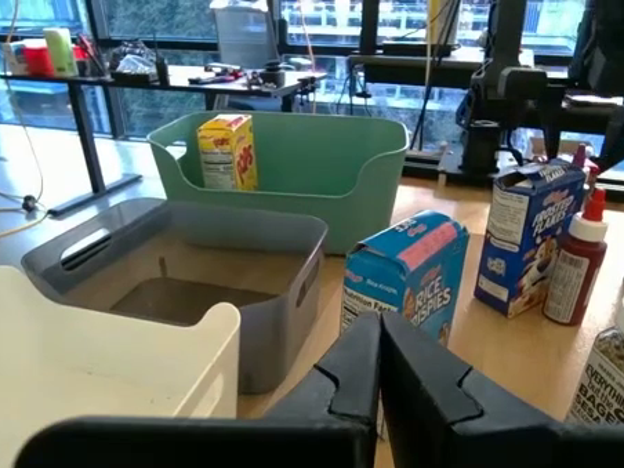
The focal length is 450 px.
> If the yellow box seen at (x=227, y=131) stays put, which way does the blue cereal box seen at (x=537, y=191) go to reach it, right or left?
left
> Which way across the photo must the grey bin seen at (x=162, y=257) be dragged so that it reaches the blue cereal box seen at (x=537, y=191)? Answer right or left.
right
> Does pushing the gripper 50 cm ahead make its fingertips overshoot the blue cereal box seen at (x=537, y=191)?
yes
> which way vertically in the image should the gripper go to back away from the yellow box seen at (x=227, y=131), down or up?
down
